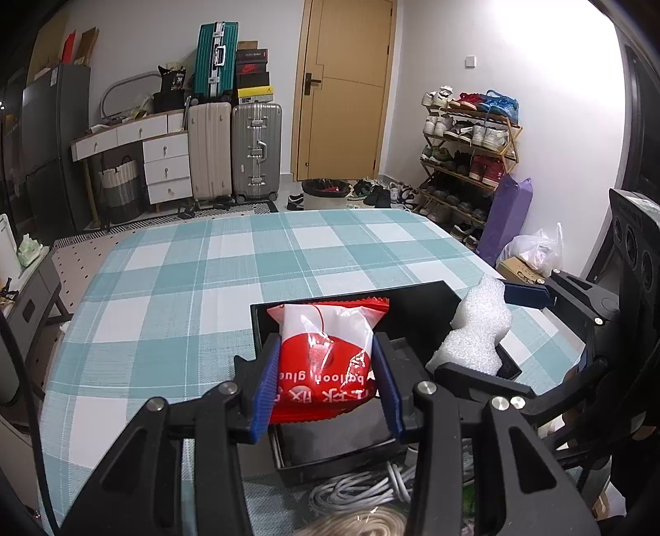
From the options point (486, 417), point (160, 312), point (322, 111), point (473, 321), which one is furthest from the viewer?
point (322, 111)

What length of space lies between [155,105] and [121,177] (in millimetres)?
552

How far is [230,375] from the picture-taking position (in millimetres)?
204

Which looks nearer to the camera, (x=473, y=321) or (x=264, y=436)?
(x=473, y=321)

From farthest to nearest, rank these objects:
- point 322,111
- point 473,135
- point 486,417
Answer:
point 322,111, point 473,135, point 486,417

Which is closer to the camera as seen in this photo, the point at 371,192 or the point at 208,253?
the point at 208,253

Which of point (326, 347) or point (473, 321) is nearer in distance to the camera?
point (326, 347)

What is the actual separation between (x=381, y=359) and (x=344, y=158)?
251.8 cm

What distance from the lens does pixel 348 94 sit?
1922mm

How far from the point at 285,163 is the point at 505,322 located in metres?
2.333

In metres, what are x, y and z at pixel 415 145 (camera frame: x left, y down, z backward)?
(-0.781, -1.160, -1.978)

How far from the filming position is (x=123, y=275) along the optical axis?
293 mm

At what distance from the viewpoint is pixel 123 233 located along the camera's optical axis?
4.218ft

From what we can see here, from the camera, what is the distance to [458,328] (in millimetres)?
138

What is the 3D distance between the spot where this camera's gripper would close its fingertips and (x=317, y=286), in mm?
193

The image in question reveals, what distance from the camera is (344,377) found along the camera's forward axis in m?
0.104

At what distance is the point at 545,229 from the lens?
102.8 centimetres

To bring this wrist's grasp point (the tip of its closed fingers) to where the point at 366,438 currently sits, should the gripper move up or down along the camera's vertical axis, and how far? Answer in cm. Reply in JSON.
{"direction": "down", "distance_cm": 9.4}

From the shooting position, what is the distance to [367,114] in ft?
6.879

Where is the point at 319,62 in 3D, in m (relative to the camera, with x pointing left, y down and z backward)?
(0.082, -1.863, -1.647)

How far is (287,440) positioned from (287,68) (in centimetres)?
238.6

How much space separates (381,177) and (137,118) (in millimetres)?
2344

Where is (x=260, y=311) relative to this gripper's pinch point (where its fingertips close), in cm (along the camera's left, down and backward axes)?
(5.0, -0.8, -5.0)

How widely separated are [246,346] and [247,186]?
1.679 metres

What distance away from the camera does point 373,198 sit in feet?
6.072

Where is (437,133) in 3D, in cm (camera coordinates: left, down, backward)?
(-70.1, -91.4, -135.0)

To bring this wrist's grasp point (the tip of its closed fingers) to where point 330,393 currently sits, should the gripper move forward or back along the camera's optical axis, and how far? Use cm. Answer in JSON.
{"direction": "back", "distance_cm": 3.1}
